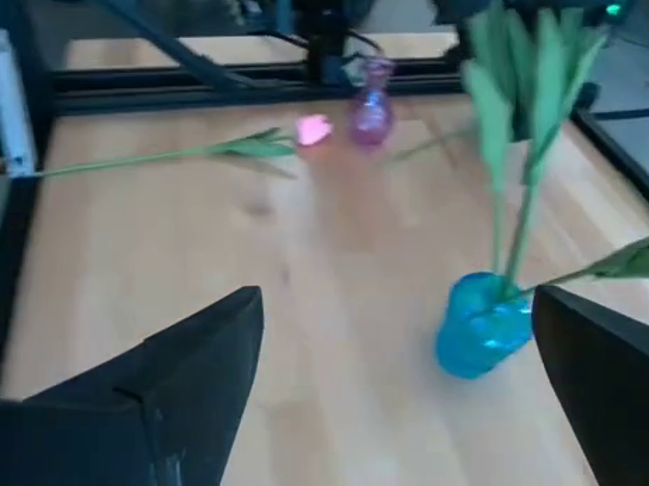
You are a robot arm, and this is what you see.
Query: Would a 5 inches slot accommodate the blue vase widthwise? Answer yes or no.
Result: Yes.
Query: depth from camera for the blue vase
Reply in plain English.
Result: 13.7 inches, roughly.
